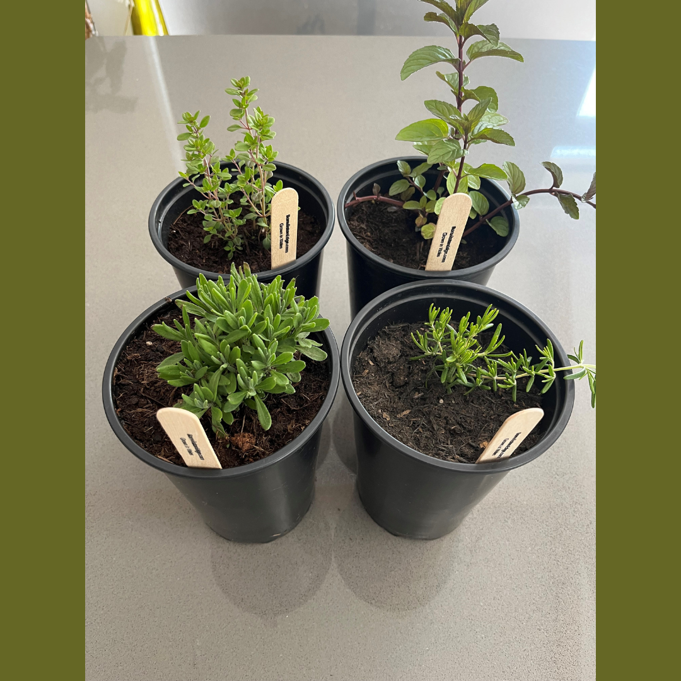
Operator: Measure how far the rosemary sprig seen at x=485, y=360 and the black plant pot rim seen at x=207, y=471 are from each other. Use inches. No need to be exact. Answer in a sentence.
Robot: They're about 7 inches apart.
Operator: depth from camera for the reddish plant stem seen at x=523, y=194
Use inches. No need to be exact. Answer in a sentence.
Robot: I'd say 17 inches.
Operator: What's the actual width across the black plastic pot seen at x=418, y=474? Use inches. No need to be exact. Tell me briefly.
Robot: Something like 5 inches.
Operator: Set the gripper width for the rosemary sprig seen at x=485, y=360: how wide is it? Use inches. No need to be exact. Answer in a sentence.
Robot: That'd be about 2 inches.
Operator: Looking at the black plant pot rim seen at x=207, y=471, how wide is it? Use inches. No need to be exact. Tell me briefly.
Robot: Approximately 5 inches.
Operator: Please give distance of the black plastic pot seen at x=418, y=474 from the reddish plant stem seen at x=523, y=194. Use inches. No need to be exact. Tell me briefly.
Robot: About 8 inches.
